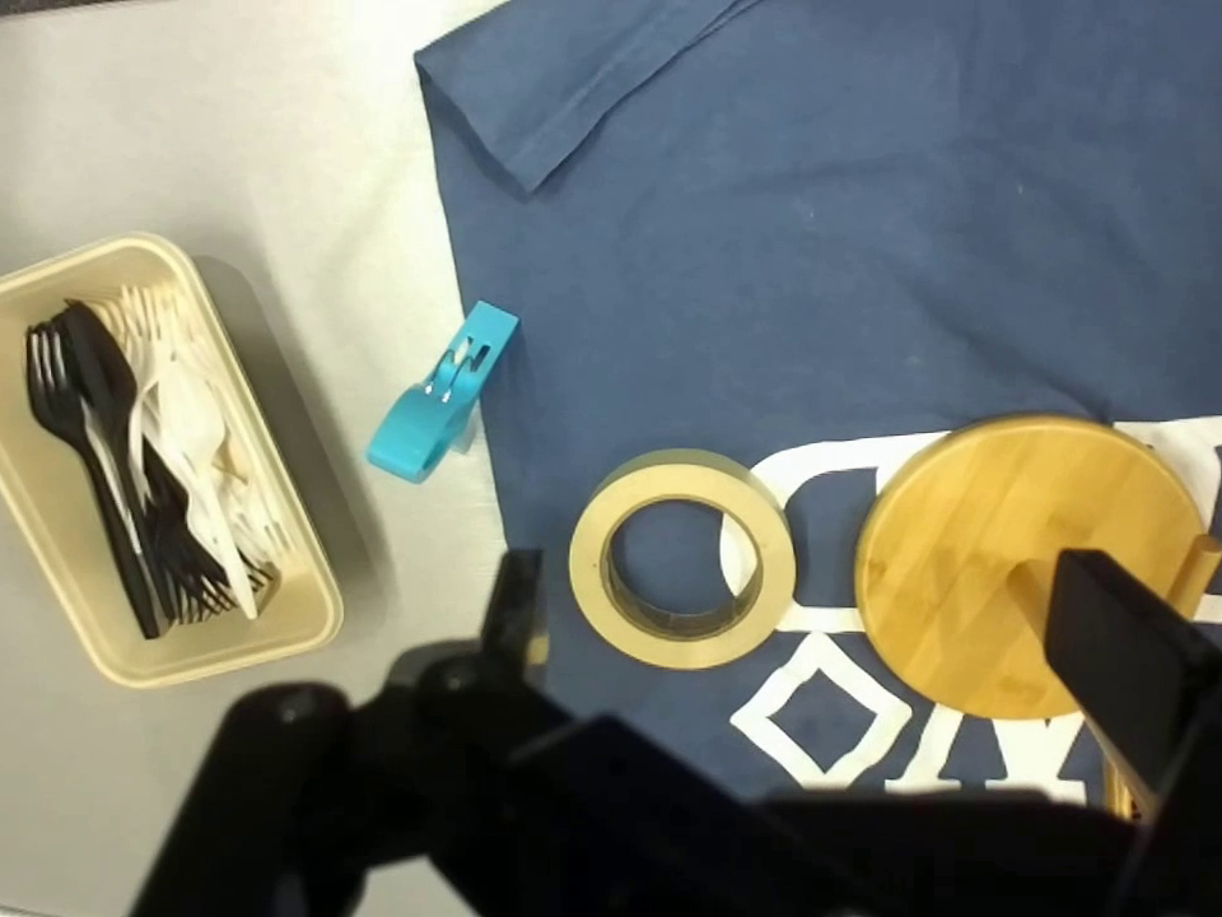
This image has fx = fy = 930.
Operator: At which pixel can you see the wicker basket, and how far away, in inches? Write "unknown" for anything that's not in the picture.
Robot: unknown
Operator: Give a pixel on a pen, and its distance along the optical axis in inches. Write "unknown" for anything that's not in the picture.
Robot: unknown
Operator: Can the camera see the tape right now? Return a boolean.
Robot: true
